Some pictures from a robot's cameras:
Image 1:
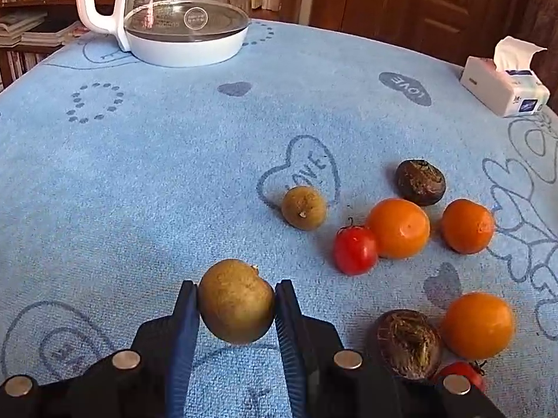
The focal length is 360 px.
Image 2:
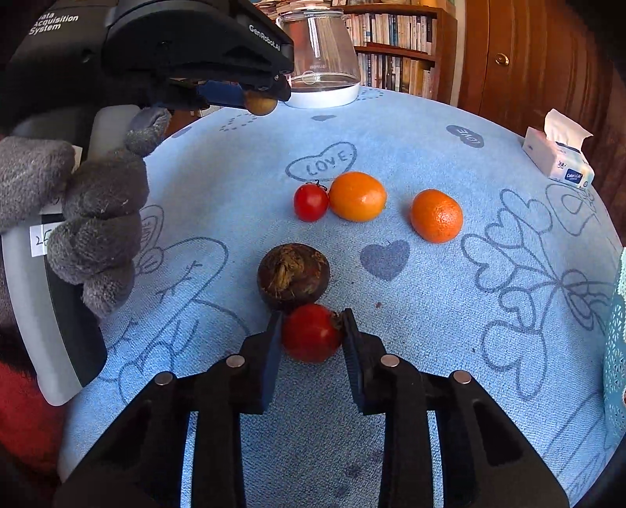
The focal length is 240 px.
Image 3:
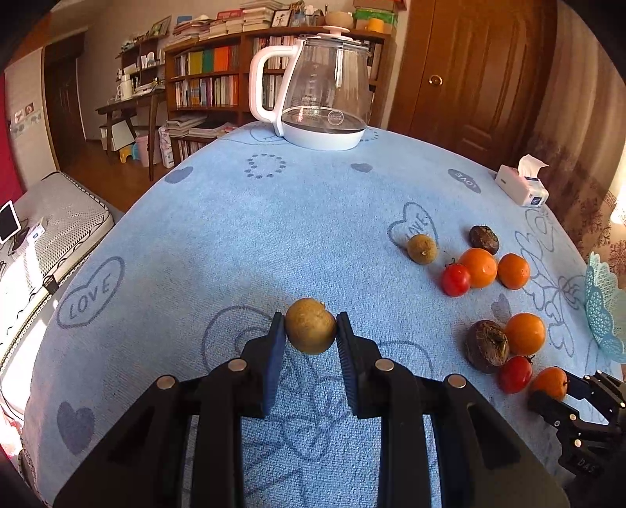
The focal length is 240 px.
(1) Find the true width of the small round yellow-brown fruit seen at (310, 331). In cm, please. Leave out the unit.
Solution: 2.7
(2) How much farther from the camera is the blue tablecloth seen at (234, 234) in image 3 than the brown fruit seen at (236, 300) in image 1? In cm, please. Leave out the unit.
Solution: 8.7
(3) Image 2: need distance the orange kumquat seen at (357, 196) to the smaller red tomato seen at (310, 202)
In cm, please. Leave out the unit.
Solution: 3.3
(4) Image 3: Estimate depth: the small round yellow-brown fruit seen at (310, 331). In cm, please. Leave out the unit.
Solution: 10.7
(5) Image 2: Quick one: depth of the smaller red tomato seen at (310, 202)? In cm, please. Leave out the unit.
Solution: 16.4
